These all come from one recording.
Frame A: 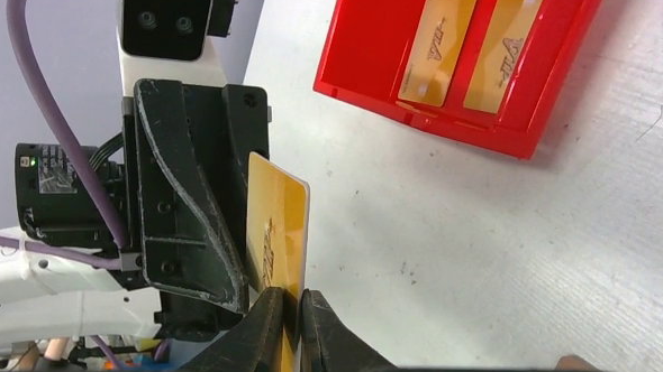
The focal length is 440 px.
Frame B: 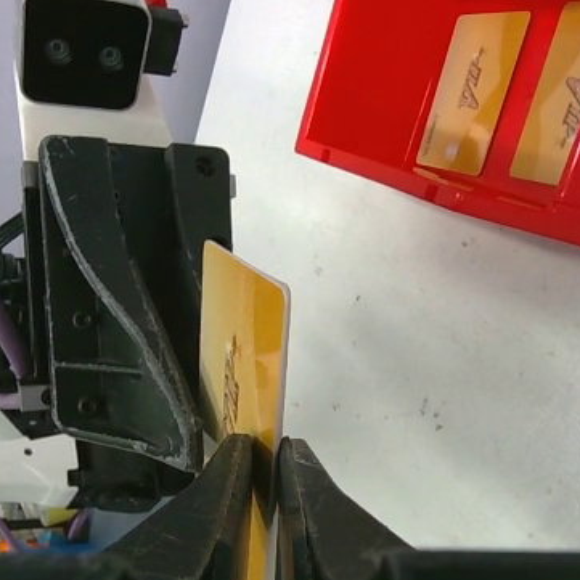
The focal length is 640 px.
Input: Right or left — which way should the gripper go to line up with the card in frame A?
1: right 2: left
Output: 1
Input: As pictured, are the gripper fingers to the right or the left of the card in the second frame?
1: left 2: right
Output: 1
